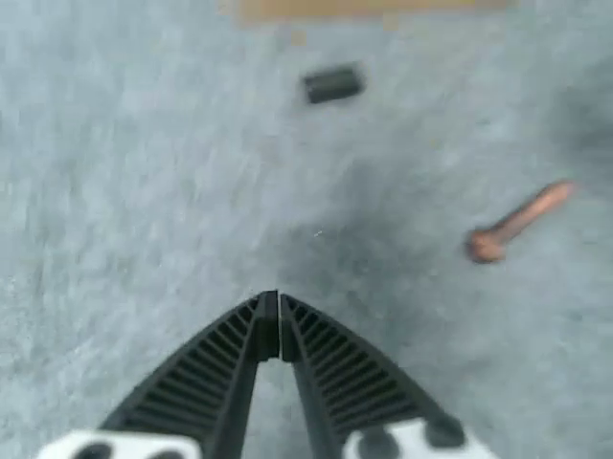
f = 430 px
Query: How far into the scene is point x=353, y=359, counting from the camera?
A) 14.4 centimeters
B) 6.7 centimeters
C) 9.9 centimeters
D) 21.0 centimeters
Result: C
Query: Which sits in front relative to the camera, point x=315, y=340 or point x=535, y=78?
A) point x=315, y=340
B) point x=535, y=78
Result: A
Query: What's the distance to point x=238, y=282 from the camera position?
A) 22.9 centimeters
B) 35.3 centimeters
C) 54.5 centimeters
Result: A
